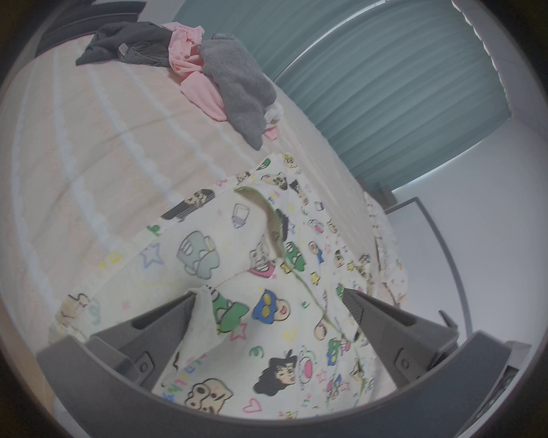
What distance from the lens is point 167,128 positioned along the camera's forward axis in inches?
6.47

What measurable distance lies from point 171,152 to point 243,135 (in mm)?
161

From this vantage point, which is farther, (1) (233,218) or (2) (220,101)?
(2) (220,101)

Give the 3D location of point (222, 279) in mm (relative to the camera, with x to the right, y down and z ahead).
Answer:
(-51, 60, 138)

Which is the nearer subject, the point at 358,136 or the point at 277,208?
the point at 277,208

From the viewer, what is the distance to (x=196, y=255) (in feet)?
0.428

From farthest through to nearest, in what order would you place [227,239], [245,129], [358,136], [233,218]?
[358,136] → [245,129] → [233,218] → [227,239]

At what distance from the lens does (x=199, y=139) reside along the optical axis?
7.75 inches

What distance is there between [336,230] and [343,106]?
4.279ft

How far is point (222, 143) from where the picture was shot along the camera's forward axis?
228 mm

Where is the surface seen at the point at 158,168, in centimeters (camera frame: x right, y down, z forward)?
(-13.1, -5.8, 13.8)

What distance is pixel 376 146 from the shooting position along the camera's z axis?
1.172 m

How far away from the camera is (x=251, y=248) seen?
16.8 cm

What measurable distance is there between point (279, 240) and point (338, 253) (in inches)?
8.33

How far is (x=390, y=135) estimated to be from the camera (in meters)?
1.046

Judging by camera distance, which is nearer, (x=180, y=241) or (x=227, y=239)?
(x=180, y=241)

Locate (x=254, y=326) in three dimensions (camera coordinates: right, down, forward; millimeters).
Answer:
(-20, 115, 137)

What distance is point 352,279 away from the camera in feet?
1.108

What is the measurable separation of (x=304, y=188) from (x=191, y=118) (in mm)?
275

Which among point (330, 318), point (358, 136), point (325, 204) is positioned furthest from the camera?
point (358, 136)

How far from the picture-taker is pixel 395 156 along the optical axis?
1.161 m

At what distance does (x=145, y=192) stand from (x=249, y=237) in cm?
12.4

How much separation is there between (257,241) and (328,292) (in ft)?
0.617
